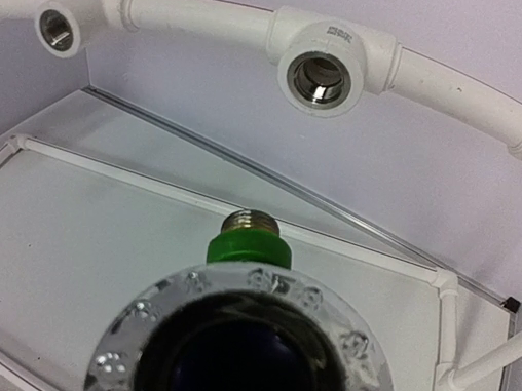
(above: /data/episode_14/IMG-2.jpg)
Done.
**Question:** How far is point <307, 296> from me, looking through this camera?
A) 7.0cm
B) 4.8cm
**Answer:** A

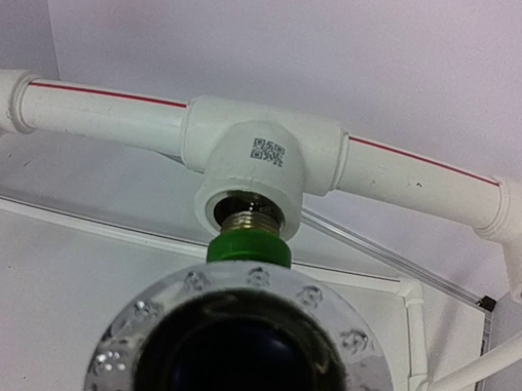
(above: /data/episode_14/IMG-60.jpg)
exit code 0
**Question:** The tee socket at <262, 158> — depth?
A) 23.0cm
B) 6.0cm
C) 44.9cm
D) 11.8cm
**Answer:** D

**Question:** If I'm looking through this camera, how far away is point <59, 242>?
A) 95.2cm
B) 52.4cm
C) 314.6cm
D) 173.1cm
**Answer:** B

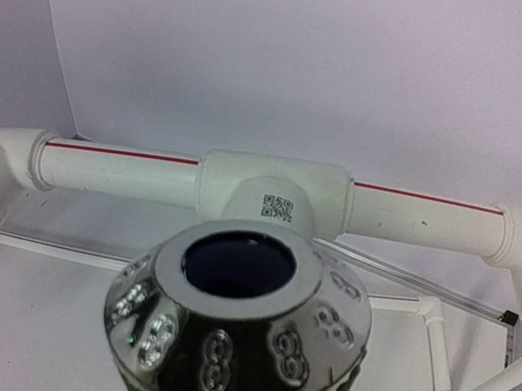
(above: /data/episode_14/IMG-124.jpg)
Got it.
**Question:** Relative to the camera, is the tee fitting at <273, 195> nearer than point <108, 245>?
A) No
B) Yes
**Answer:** B

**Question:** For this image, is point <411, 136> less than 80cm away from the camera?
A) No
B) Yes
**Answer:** B

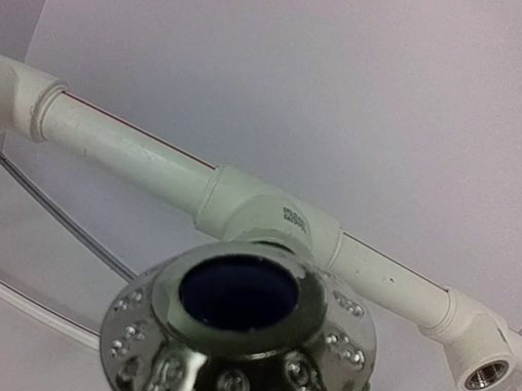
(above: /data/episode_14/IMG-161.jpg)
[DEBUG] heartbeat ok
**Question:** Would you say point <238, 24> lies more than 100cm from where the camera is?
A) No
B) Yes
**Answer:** A

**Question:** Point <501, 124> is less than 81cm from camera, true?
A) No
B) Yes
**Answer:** B

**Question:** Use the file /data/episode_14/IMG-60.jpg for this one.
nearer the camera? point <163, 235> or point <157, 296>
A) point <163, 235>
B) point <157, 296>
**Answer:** B

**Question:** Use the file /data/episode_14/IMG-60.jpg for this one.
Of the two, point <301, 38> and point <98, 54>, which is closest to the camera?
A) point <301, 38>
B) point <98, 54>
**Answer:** A

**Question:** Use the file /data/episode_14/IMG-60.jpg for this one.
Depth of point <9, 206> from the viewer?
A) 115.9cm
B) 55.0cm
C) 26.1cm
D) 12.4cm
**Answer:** B

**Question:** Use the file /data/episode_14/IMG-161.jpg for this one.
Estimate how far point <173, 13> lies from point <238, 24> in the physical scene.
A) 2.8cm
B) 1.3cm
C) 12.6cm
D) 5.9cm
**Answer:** C

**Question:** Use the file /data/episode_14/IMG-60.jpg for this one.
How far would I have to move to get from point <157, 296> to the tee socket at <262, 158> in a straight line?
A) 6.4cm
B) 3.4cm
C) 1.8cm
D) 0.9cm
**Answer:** A

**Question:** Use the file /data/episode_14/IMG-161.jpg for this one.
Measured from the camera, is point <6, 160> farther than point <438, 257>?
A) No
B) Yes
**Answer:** B

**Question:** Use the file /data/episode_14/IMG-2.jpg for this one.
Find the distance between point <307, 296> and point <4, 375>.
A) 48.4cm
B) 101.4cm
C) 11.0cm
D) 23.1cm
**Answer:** A

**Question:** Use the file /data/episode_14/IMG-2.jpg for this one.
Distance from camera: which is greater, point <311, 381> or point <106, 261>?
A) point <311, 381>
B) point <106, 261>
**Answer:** B

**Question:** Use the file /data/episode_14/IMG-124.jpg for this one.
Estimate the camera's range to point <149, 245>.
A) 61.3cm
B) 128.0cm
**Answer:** A

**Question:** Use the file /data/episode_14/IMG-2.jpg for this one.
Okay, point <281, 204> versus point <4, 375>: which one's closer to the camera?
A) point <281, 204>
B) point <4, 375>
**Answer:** B

